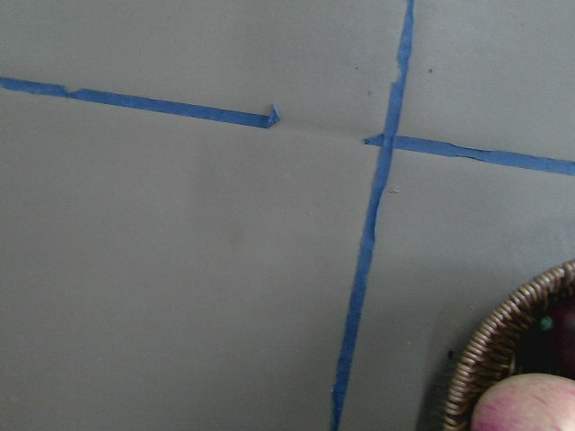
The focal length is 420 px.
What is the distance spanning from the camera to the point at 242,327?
31.9cm

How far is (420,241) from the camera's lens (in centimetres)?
30.6

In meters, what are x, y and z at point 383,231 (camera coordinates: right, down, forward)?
(0.071, 0.013, 0.310)

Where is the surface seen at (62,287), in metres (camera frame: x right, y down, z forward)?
(-0.184, 0.060, 0.338)

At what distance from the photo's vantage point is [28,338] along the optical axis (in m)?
0.339

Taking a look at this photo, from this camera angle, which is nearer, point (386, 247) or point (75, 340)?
point (386, 247)

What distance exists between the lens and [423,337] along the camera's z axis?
0.301 meters

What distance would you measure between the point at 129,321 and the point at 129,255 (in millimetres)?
53

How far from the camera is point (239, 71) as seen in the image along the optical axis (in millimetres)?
332

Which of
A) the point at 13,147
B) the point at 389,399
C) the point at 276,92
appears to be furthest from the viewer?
the point at 13,147

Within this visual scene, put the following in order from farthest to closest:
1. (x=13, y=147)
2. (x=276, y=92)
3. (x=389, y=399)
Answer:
(x=13, y=147)
(x=276, y=92)
(x=389, y=399)

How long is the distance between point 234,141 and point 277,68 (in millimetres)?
66

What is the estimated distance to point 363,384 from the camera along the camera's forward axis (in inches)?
11.98

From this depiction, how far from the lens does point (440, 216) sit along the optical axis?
30.6 centimetres

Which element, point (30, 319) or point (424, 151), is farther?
point (30, 319)

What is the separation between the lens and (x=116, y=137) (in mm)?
341

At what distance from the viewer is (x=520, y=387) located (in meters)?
0.240

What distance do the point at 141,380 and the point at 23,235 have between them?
0.509 ft

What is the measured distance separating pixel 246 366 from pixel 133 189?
0.166 metres

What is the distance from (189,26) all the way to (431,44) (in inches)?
7.61

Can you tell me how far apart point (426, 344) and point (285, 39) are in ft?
0.841

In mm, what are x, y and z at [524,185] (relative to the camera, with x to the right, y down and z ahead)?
(170, -21, 300)
